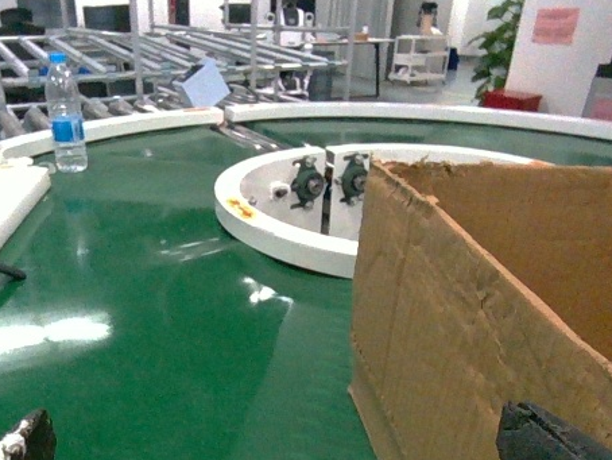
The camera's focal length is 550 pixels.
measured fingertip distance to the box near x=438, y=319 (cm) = 19.6
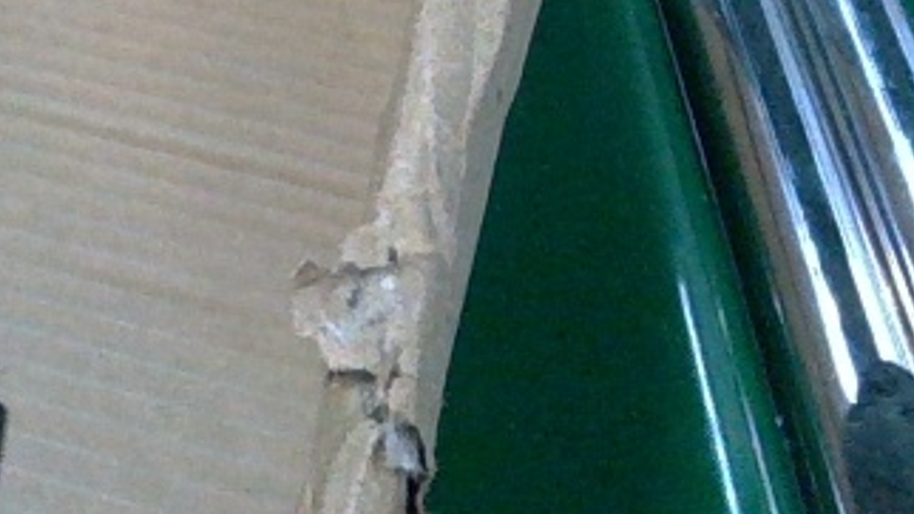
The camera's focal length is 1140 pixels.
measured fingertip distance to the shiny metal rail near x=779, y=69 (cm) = 26.2
